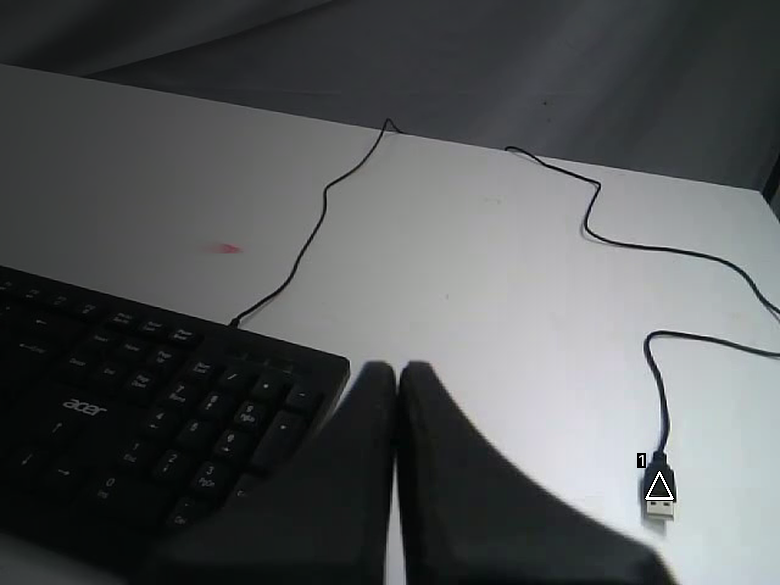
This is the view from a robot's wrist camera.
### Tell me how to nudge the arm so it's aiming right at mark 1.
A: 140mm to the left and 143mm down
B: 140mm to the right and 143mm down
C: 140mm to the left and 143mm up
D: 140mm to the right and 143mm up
B

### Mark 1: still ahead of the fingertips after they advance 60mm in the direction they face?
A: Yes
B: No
A

